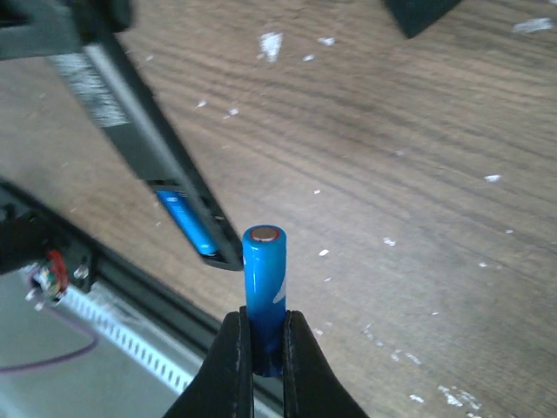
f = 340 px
1. Guess how far the spot at pixel x=119, y=165 is from the lens. Give it in centimetres. Round it.
~35 centimeters
2. Distance of the spot at pixel x=345, y=230 from the lens, in centimetres? Round it.
~26 centimeters
3. How far into the scene is the spot at pixel x=361, y=220, counting from the camera, in centimetres? Round it.
~25 centimeters
4. Check if the spot at pixel x=232, y=348 is closer to camera than the spot at pixel x=206, y=127. Write 1 for yes and 0 for no.
1
